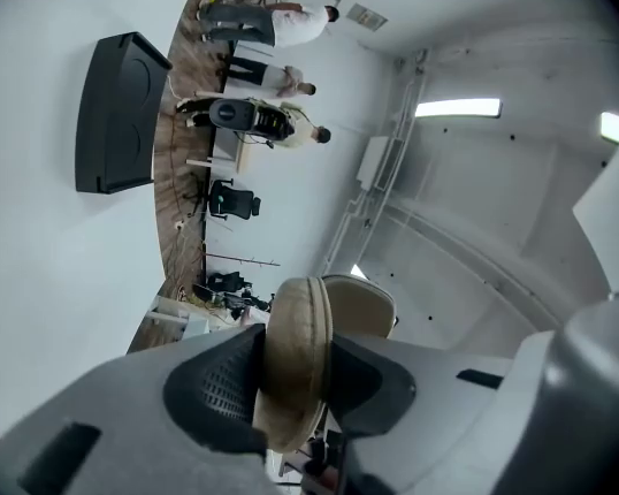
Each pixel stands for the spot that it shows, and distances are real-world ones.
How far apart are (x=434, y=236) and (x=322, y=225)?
7.190 feet

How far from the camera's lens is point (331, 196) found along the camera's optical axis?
353.1cm

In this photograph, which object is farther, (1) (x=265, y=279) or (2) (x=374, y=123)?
(1) (x=265, y=279)

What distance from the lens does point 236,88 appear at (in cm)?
210.7

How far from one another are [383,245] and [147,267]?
3590 millimetres

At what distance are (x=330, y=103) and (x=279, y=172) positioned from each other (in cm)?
162.2

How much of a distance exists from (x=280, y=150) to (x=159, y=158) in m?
2.095

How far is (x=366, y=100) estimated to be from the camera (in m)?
2.678

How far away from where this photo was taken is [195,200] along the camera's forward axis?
2.434 m

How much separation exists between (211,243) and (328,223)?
2.640m

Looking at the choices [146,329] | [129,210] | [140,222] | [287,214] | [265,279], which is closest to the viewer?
[129,210]

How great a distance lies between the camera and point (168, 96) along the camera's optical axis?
96.8 centimetres

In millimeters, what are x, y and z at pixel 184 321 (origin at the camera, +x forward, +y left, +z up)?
(1310, 1142, -711)

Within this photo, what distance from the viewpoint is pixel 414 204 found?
2590 millimetres

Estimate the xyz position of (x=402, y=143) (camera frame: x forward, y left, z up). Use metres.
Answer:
(2.364, -1.499, 1.617)

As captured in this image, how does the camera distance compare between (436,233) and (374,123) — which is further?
(374,123)

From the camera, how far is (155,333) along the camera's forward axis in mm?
1602

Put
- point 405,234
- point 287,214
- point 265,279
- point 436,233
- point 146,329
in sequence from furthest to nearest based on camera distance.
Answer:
point 265,279
point 287,214
point 405,234
point 436,233
point 146,329

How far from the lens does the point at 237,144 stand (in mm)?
2614

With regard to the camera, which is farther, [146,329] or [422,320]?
[422,320]

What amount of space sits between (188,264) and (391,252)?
3727 mm

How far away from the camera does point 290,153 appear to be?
9.622ft

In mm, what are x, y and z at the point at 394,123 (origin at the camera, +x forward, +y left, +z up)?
(2921, -1768, 2460)
